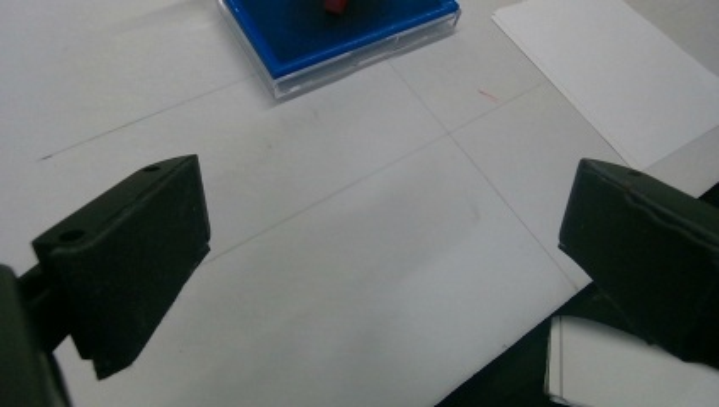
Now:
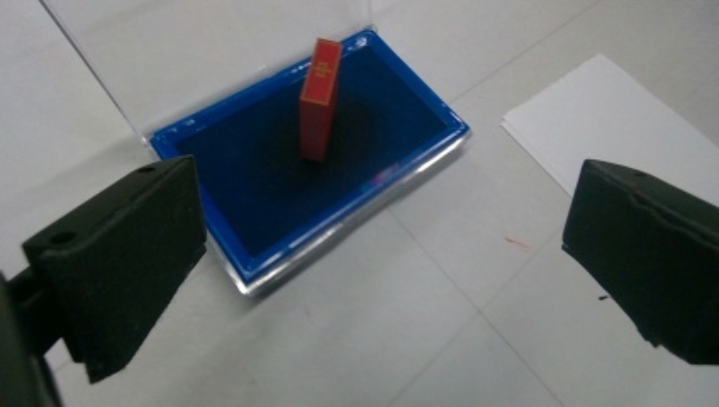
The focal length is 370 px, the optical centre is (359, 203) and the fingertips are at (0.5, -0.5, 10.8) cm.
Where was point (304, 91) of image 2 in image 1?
out of view
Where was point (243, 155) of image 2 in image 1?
[283, 4]
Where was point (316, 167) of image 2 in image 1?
[334, 18]
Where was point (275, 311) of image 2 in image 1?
[292, 109]
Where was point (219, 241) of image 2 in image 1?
[259, 51]
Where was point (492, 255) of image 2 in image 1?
[466, 100]
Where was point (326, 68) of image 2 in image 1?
out of view
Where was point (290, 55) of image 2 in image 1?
out of view
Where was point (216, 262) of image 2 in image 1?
[253, 75]
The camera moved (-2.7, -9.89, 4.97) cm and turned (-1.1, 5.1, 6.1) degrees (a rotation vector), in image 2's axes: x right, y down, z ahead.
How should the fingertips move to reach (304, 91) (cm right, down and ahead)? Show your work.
Same point in image 1: out of view, so can't triangulate
Estimated depth ≈ 13.7 cm
Right of the camera = (x - centre x) * depth / focal length = (304 - 359) * 13.7 / 370 = -2.0 cm
Down from the camera = (y - centre y) * depth / focal length = (91 - 203) * 13.7 / 370 = -4.1 cm
From the fingertips = (right, down, depth) - fingertips = (-2.0, -4.1, 13.7) - (0.5, -0.5, 10.8) = (-2.5, -3.6, 2.9) cm
Between the fingers? no
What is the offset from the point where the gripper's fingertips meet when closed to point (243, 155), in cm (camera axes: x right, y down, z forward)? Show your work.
Same point in image 1: (283, 4)
Lens distortion: small
Corrected for the turn = (283, 4) rotated by (1.1, -5.1, -6.1) degrees = (225, 1)
Parallax in y = 1 - 155 = -154 px
Pixels from centre = 1 - 203 = -202 px
Depth = (focal length * move down - pixels from centre * move ahead) / parallax = (370 * (-9.89) - (-202) * 4.97) / (-154) = (-3659.3 - (-1003.94)) / (-154) = -2655.36 / (-154) = 17.2 cm
Right of the camera = (x - centre x) * depth / focal length = (243 - 359) * 17.2 / 370 = -5.4 cm
Down from the camera = (y - centre y) * depth / focal length = (155 - 203) * 17.2 / 370 = -2.2 cm
From the fingertips = (right, down, depth) - fingertips = (-5.4, -2.2, 17.2) - (0.5, -0.5, 10.8) = (-5.9, -1.7, 6.4) cm
Between the fingers? no
